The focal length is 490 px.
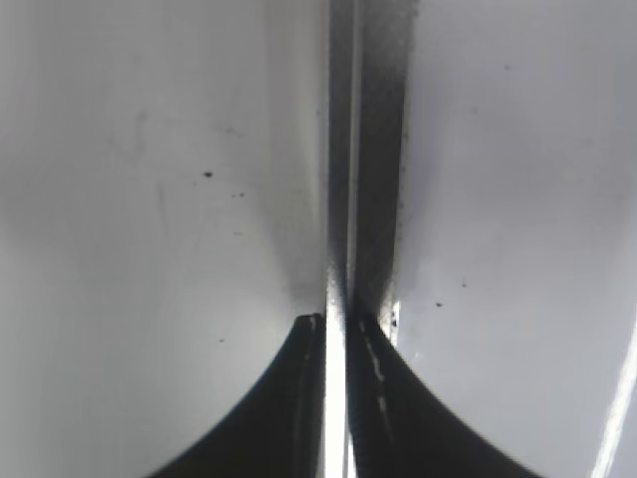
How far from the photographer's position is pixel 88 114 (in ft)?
0.380

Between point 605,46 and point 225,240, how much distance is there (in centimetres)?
9.8

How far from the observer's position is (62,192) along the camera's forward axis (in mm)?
124

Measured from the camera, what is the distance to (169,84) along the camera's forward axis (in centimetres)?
11.3

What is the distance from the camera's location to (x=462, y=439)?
6.9 centimetres

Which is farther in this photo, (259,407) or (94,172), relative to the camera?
(94,172)

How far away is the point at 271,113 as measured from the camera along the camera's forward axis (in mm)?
114

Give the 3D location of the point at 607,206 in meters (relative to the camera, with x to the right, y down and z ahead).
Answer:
(0.070, -0.004, 0.120)

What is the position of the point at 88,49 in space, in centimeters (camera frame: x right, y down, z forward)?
(-5.2, -3.9, 11.0)

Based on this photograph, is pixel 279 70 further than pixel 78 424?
No

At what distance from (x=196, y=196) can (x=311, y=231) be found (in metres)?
0.030

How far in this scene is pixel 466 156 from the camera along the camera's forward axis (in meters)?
0.117

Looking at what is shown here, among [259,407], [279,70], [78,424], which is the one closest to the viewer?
[259,407]

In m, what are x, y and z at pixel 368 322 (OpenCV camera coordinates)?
(0.012, 0.023, 0.113)

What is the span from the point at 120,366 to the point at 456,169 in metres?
0.109

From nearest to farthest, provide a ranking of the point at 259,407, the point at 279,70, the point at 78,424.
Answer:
the point at 259,407 < the point at 279,70 < the point at 78,424

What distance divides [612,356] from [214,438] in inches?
4.54

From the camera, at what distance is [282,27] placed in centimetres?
10.6

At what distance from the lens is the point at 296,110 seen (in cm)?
11.4

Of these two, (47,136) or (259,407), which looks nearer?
(259,407)

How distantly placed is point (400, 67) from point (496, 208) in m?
0.042

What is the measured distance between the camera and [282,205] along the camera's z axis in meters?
0.122

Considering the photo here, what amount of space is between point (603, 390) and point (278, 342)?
93mm
